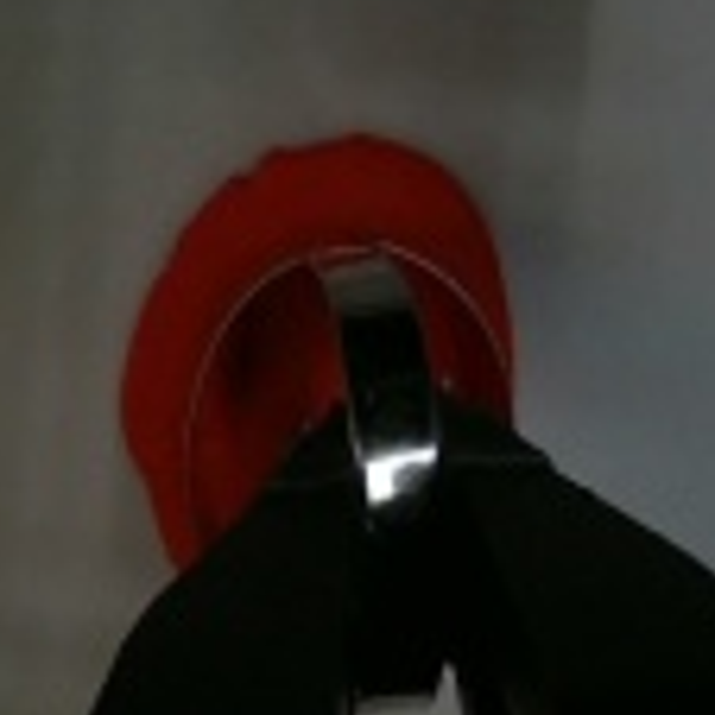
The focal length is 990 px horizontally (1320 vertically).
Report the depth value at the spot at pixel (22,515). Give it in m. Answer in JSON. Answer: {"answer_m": 0.226}
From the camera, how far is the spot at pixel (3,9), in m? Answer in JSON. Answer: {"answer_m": 0.220}
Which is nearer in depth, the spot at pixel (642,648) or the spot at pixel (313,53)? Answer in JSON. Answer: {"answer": "spot at pixel (642,648)"}
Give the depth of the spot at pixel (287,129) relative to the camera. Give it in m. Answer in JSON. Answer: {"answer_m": 0.223}
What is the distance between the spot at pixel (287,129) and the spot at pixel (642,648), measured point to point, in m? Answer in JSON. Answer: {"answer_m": 0.159}
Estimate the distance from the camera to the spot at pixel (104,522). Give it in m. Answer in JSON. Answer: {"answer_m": 0.227}
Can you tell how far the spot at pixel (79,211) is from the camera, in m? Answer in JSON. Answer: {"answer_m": 0.223}
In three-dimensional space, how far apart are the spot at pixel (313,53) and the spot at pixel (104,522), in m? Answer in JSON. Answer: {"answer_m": 0.093}
